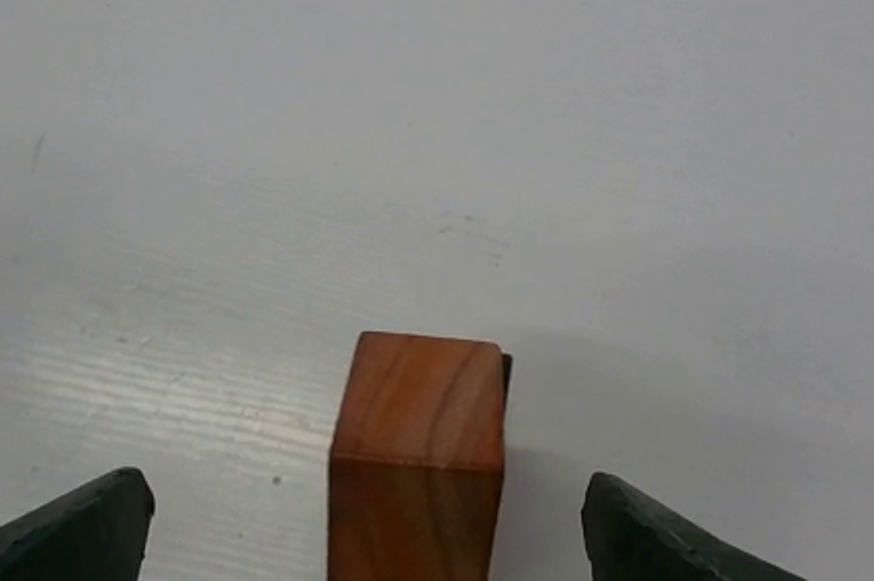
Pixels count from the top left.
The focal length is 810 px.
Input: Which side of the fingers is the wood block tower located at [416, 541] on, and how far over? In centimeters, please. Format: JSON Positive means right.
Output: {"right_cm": 1.0}
